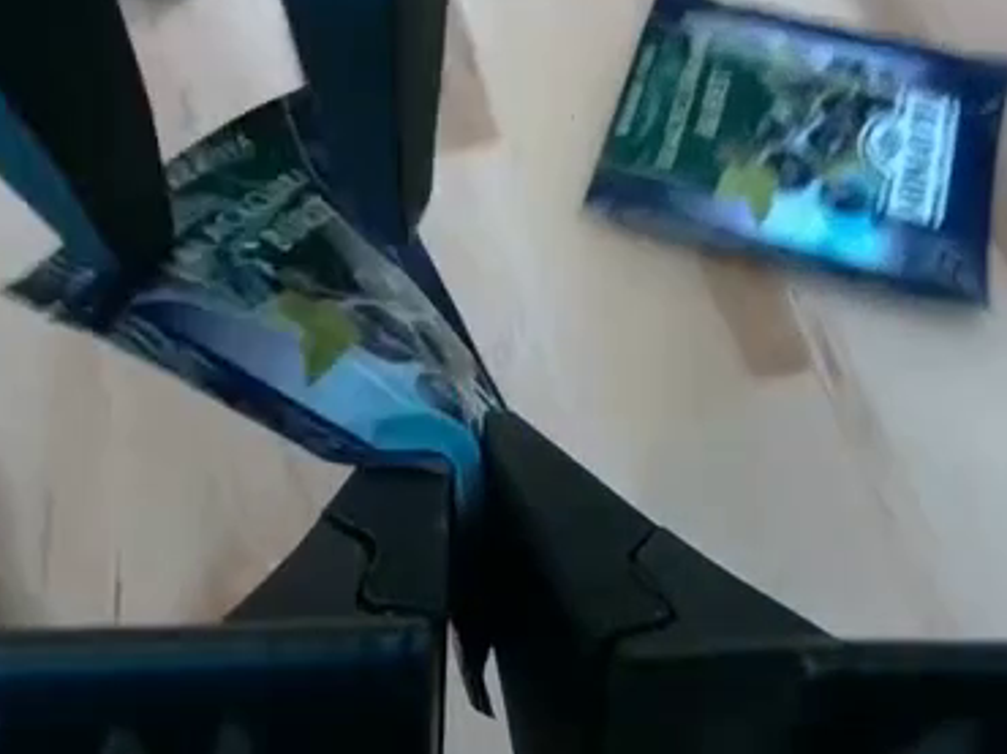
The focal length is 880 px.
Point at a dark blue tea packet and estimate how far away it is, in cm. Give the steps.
Position in the image: (806, 134)
Endpoints: (625, 97), (993, 186)
Size in pixels = √((993 - 625)² + (186 - 97)²) = 379 px
Physical size ≈ 7.2 cm
Depth = focal length × physical size / size in pixels = 880 × 7.2 / 379 = 16.7 cm
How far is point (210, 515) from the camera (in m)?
0.15
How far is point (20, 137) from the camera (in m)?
0.08
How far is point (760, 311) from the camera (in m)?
0.17
